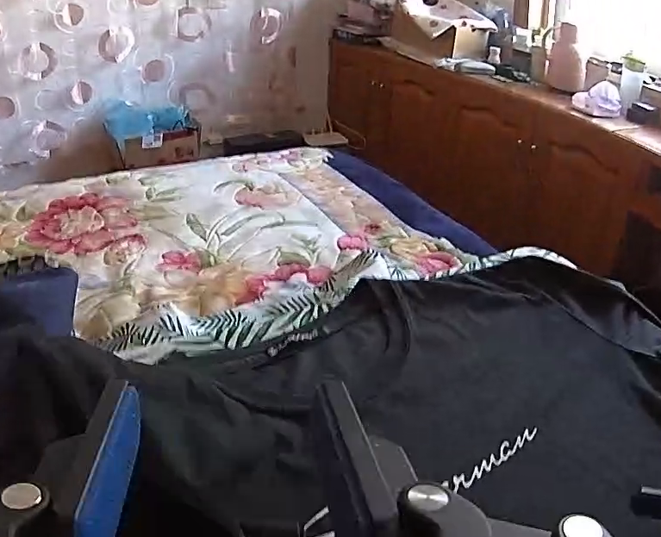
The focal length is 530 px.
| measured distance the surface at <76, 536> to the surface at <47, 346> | 8.1 in. |
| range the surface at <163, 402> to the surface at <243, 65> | 76.1 in. |
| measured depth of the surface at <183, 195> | 49.2 in. |
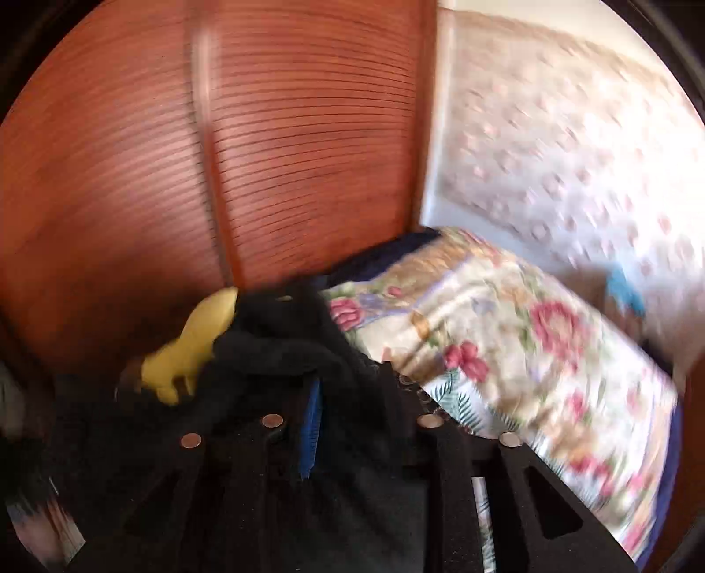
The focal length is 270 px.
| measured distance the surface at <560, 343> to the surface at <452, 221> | 53.1 in. |
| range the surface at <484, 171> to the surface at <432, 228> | 31.7 in. |
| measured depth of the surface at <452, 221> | 71.2 in. |
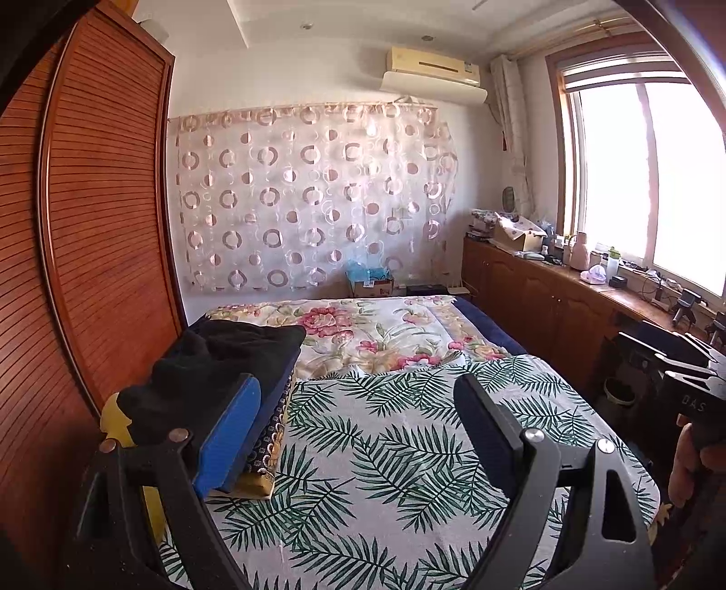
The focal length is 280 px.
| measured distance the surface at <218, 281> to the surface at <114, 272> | 54.5 in. |
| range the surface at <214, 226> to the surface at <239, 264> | 13.8 in. |
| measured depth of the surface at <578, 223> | 56.0 in. |
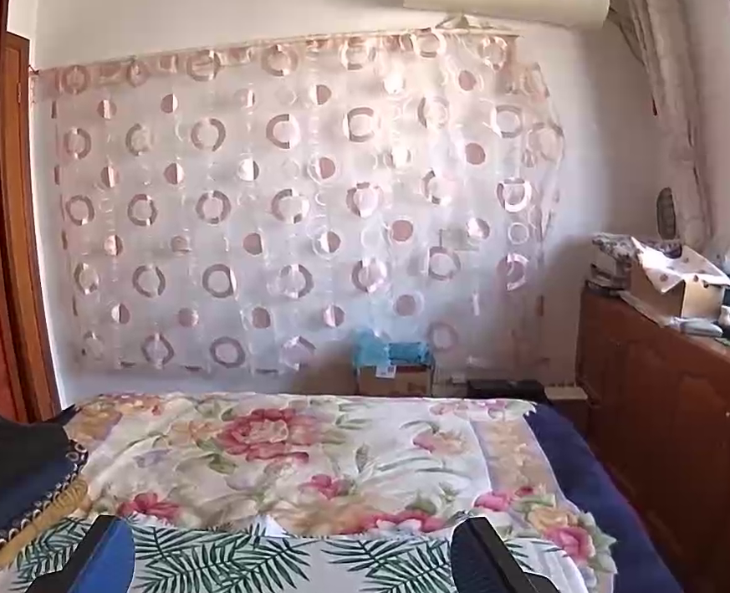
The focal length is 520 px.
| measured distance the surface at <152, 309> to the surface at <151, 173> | 23.0 in. |
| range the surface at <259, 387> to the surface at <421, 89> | 55.6 in. |
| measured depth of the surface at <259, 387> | 84.7 in. |
